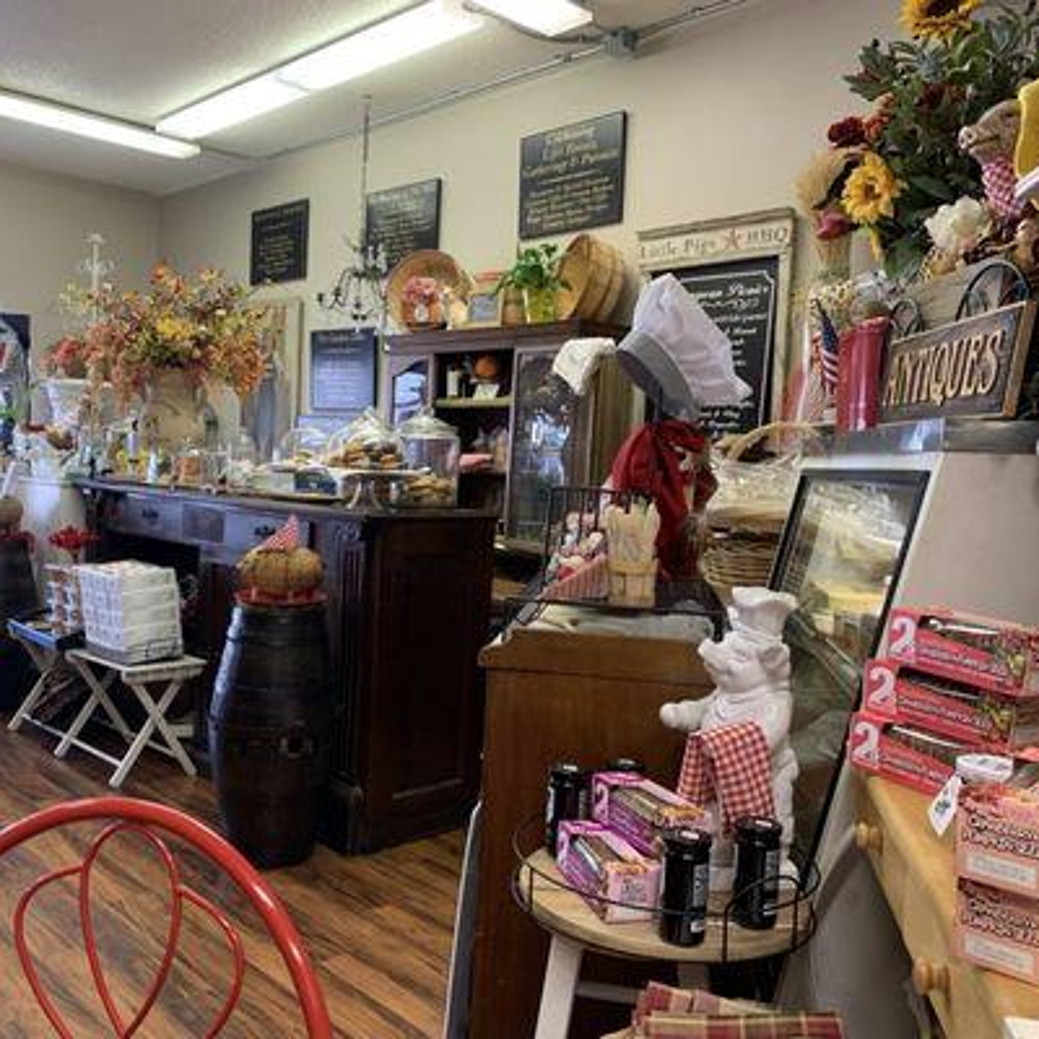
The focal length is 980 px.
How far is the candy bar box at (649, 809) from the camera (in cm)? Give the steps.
Edge pixels: (607, 770), (703, 828)
Physical size ≈ 16.0 cm
Apparent size = √((703 − 607)² + (828 − 770)²) = 112 px
Distance = focal length × physical size / apparent size = 980 × 16.0 / 112 = 140.0 cm
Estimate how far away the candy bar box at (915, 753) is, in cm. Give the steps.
Edge pixels: (849, 734), (955, 772)
Physical size ≈ 13.2 cm
Apparent size = √((955 − 849)² + (772 − 734)²) = 113 px
Distance = focal length × physical size / apparent size = 980 × 13.2 / 113 = 114.5 cm
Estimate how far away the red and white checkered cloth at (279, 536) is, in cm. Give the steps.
Edge pixels: (260, 548), (296, 516)
Physical size ≈ 15.9 cm
Apparent size = √((296 − 260)² + (548 − 516)²) = 48 px
Distance = focal length × physical size / apparent size = 980 × 15.9 / 48 = 324.6 cm
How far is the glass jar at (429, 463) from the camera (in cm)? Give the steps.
Edge pixels: (426, 409), (437, 505)
Physical size ≈ 38.1 cm
Apparent size = √((437 − 426)² + (505 − 409)²) = 97 px
Distance = focal length × physical size / apparent size = 980 × 38.1 / 97 = 384.9 cm
